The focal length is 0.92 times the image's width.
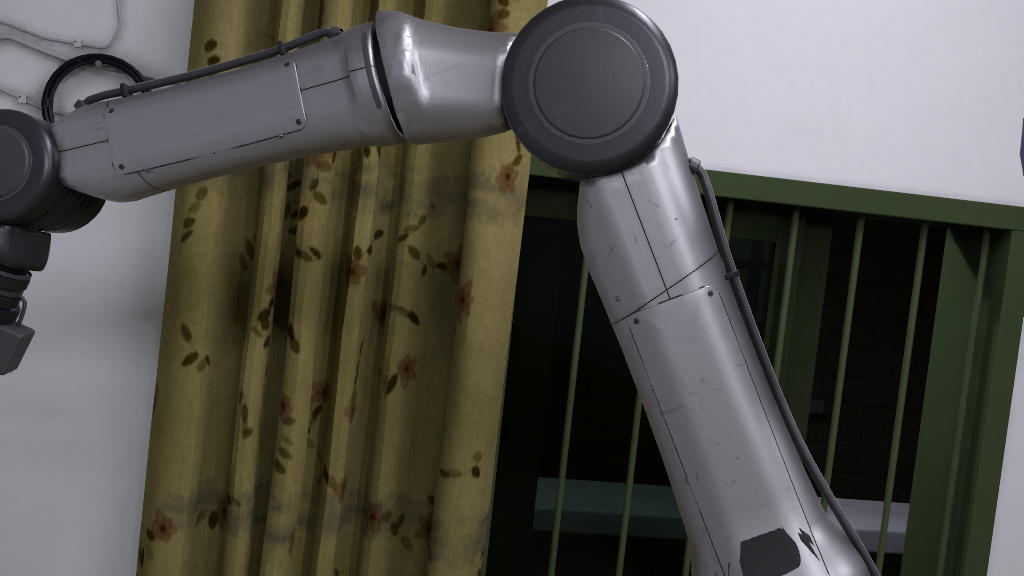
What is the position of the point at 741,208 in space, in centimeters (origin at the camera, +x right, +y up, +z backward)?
(40.2, 13.9, -165.6)

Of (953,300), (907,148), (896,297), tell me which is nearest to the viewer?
(907,148)

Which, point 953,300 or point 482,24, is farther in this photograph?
point 953,300

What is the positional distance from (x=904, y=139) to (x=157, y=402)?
4.189 ft

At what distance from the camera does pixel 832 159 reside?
1585 millimetres

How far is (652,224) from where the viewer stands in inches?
25.52

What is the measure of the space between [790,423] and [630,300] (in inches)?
5.64

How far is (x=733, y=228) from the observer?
1.657 m

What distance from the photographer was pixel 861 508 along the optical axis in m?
2.866

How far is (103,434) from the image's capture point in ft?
4.828

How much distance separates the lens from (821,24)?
1564 millimetres

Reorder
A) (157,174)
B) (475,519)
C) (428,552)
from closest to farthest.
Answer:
(157,174) → (475,519) → (428,552)

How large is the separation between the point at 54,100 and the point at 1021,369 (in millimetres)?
1656

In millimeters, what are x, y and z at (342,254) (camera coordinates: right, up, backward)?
(-263, 52, -1464)

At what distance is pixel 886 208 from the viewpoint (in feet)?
5.241

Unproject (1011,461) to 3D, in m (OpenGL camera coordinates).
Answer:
(0.883, -0.307, -1.670)

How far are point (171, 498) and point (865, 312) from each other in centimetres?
408.2

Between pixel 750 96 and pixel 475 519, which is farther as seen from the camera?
pixel 750 96

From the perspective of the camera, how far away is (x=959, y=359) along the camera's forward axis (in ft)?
5.716

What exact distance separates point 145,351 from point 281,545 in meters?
0.370

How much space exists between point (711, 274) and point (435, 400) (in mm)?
899

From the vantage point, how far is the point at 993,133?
1617mm
